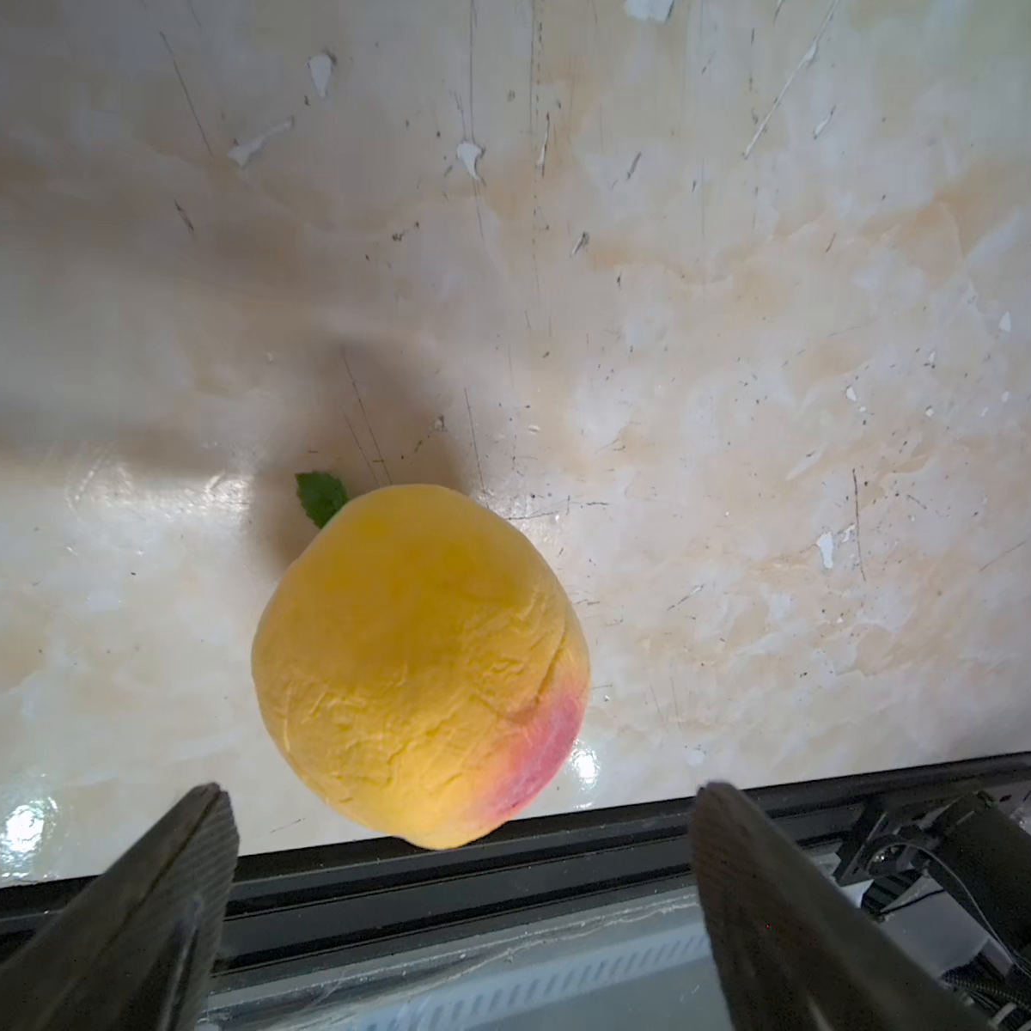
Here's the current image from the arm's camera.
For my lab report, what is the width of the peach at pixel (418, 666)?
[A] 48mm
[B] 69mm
[B]

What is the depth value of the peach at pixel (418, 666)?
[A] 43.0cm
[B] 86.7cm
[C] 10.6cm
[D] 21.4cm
[C]

